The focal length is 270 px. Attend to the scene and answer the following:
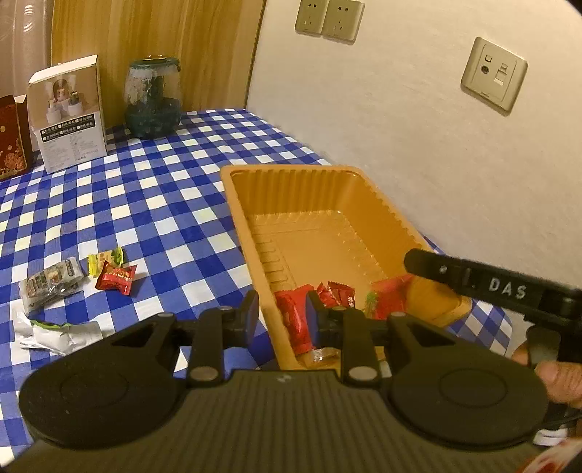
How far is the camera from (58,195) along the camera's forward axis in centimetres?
32.3

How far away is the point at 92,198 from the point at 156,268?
182mm

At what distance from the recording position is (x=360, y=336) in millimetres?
80

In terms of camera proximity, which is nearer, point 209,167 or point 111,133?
point 209,167

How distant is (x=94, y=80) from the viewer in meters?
0.319

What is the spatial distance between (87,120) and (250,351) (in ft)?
1.478

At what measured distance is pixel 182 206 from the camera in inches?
14.19

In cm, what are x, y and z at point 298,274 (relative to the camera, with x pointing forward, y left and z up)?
(30.9, -1.7, -5.1)

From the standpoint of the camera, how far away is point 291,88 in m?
0.558

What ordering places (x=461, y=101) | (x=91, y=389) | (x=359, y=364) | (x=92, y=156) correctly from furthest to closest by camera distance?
(x=92, y=156) → (x=461, y=101) → (x=359, y=364) → (x=91, y=389)

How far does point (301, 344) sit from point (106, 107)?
1.976 feet

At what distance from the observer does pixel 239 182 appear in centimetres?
33.9

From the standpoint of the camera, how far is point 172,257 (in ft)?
0.962

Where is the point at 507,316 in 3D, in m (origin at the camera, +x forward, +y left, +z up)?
(0.303, -0.357, -0.137)

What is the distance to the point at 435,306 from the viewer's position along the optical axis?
260mm

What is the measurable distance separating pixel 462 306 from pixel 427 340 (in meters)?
0.206

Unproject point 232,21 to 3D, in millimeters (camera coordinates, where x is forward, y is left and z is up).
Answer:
(509, 121, 506)

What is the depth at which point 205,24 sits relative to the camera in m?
0.477

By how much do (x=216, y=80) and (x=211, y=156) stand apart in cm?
27.9

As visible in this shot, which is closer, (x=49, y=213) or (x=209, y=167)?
(x=49, y=213)

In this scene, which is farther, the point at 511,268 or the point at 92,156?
the point at 92,156

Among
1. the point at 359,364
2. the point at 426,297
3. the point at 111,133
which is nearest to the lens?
the point at 359,364

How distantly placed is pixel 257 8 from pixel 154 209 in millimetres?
568
